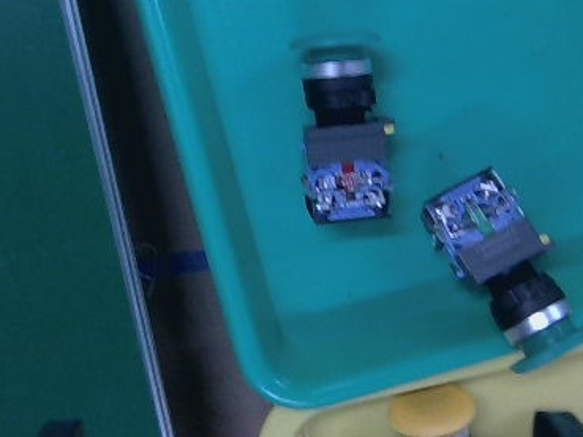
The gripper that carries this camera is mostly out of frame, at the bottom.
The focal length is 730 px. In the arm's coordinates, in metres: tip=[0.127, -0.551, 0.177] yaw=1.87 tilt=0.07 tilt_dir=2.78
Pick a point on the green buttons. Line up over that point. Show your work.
Green buttons: pixel (345, 128)
Going straight down, the gripper lands at: (260, 278)
Error right in the image ≈ 0.034 m
Error up in the image ≈ 0.067 m
Image right, in the arm's axes = (cos(yaw), sin(yaw)) = (cos(1.87), sin(1.87)) = (-0.295, 0.956)
Image up, in the arm's axes = (-sin(yaw), cos(yaw)) = (-0.956, -0.295)
Move = error right × image right + error up × image up = 0.034 × (-0.295, 0.956) + 0.067 × (-0.956, -0.295) = (-0.074, 0.013) m
New position = tip + move = (0.127, -0.551) + (-0.074, 0.013) = (0.053, -0.538) m
Length of the move = √((-0.074)² + 0.013²) = 0.075 m
Already lined up (within 0.02 m)? 0.075 ≥ 0.02, so no
